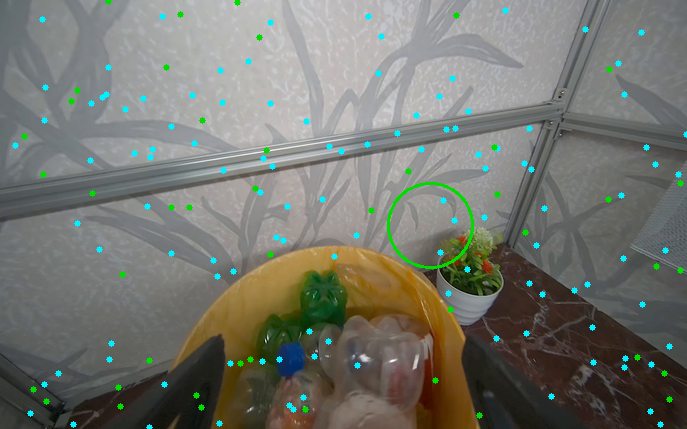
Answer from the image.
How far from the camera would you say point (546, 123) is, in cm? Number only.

61.6

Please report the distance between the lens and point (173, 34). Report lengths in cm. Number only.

30.8

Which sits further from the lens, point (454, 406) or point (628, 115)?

point (628, 115)

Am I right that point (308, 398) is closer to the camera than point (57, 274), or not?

Yes.

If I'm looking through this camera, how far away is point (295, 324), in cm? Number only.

32.9

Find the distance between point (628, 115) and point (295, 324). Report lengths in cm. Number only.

76.3

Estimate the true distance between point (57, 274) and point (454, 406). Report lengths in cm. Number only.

58.0

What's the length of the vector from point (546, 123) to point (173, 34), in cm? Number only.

80.1

